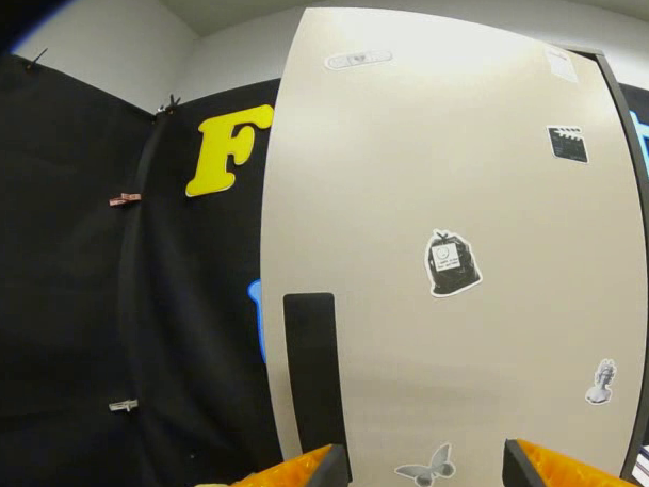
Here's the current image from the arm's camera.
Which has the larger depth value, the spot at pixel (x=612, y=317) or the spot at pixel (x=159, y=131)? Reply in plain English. the spot at pixel (x=159, y=131)
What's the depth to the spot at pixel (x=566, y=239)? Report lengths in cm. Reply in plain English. 23.0 cm.
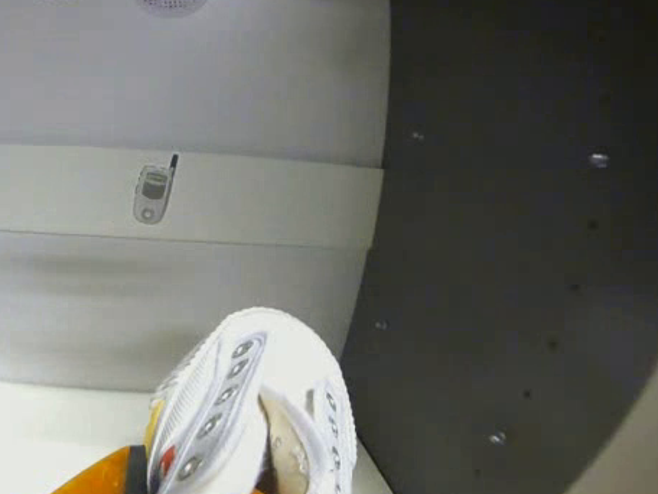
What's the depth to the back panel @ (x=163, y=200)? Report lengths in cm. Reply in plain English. 32.3 cm.
